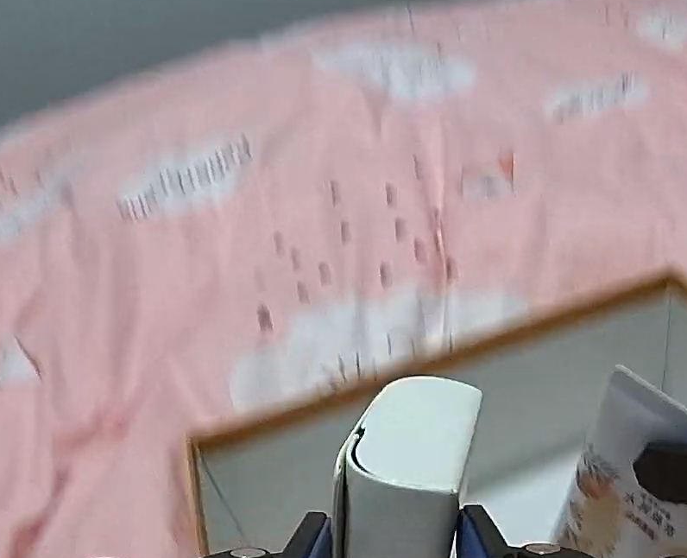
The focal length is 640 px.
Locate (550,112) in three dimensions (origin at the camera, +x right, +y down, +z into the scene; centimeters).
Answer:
(26.0, -22.0, 78.3)

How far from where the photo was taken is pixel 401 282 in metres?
0.524

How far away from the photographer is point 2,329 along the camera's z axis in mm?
577

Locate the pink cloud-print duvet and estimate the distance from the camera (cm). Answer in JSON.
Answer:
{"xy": [309, 183], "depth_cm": 67.1}

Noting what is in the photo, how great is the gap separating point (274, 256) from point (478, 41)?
652 millimetres

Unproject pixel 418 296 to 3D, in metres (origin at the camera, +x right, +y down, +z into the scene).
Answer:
(0.059, 0.014, 0.510)

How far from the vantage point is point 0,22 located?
5.594ft

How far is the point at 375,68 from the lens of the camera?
0.889 metres

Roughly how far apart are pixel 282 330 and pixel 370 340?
0.066 m

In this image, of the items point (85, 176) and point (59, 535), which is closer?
point (59, 535)

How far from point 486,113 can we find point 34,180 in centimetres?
66.3

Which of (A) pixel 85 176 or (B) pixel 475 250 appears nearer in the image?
(B) pixel 475 250

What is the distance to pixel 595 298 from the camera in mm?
347

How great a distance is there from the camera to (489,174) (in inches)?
25.42

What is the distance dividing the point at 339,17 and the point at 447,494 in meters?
2.054

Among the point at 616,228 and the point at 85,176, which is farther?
the point at 85,176

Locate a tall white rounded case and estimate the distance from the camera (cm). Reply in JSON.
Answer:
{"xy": [408, 477], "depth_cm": 13.1}

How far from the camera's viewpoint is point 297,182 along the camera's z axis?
2.228ft

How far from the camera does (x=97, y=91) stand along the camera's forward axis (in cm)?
191.6
